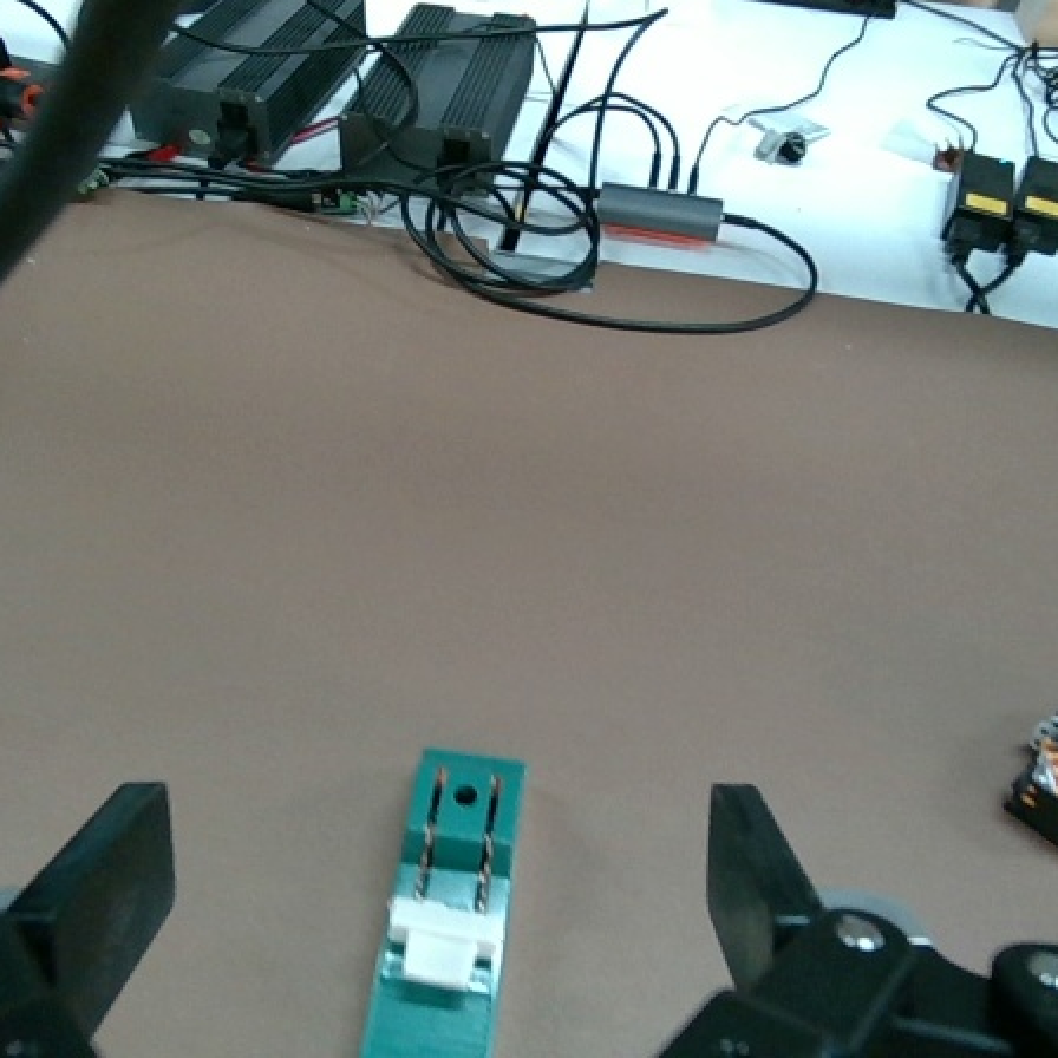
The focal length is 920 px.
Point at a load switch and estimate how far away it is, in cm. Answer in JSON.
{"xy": [445, 903], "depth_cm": 32.8}
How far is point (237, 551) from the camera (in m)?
0.473
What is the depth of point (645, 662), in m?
0.442
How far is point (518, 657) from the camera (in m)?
0.440
